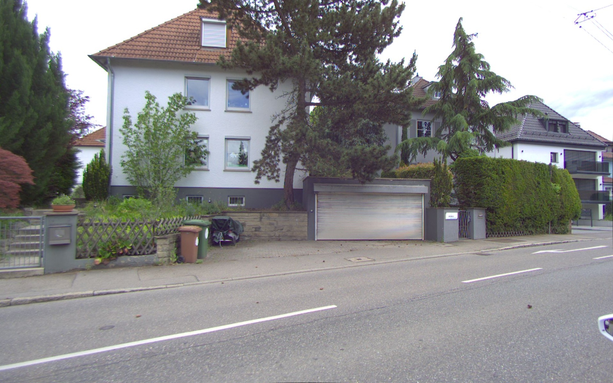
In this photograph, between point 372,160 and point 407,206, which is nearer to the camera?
point 372,160

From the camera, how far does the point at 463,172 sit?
15.1 meters

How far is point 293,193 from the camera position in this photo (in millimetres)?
15067

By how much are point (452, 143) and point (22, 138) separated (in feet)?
58.6

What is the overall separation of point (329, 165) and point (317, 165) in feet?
1.47

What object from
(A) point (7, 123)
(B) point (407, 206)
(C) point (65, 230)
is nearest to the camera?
(C) point (65, 230)

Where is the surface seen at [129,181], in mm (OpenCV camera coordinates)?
(-8055, -521, 14125)

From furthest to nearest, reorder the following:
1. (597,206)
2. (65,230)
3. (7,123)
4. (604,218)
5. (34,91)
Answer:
(597,206)
(604,218)
(34,91)
(7,123)
(65,230)

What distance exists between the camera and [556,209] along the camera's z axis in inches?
674

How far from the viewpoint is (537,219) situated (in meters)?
16.3

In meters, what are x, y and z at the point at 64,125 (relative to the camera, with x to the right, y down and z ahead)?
(-8.72, -2.33, 11.20)

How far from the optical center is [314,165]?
10.8 m

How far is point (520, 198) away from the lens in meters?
15.4

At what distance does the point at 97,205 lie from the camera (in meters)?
11.6

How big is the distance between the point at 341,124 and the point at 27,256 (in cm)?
1153

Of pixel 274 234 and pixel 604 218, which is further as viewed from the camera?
pixel 604 218

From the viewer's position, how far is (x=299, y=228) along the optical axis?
13137 mm

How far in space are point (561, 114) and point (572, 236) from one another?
24.4 m

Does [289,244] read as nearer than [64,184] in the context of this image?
Yes

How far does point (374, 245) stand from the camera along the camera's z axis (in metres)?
11.0

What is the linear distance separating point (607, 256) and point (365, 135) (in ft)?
45.0

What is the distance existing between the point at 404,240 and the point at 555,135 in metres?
27.4

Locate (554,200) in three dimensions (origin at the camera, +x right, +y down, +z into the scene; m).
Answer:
(13.19, 0.35, 16.92)
